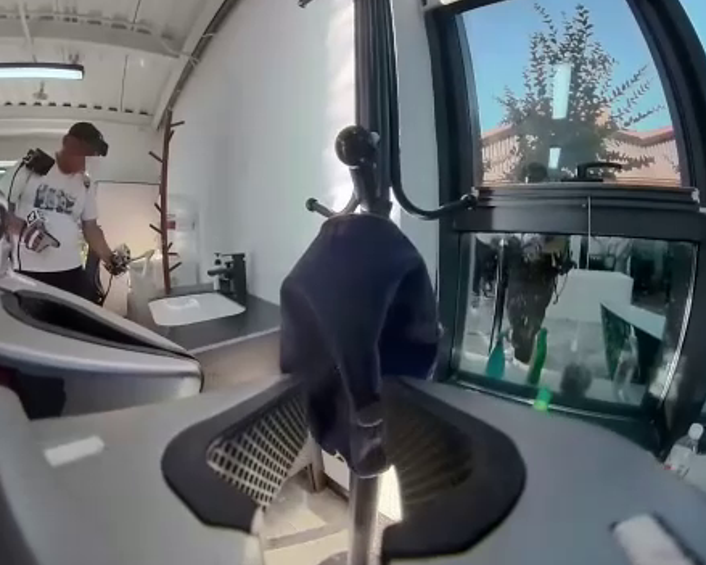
I'd like to know the distance between the point at (182, 102) and the point at (219, 132). Give it in meters. Tell me briefly.
Answer:
Approximately 1.54 m.
I'd like to know the distance between the point at (206, 221) and the point at (230, 124). Give it in meters. Tell me briefly.
Answer:
Approximately 0.58 m.
I'd like to know the distance between the point at (237, 287) and the point at (209, 87). Give it in meters. Tell me briefly.
Answer:
Approximately 1.48 m.
camera distance: the point at (182, 102) less than the point at (230, 124)? (yes/no)
Answer:
no
How far does the camera sit from the point at (209, 87), in meters? Tell me briefly.
Answer:
1.22 m from the camera.
Which object has the greater depth, the point at (206, 221) or the point at (237, 287)? Answer in a sentence.
Answer:
The point at (206, 221) is more distant.
distance from camera to the point at (219, 132), in meters? Tell me briefly.
Answer:
About 1.09 m.
Report the depth value at the point at (156, 140). Give it in meters. Tell me briefly.
Answer:
Approximately 2.62 m.
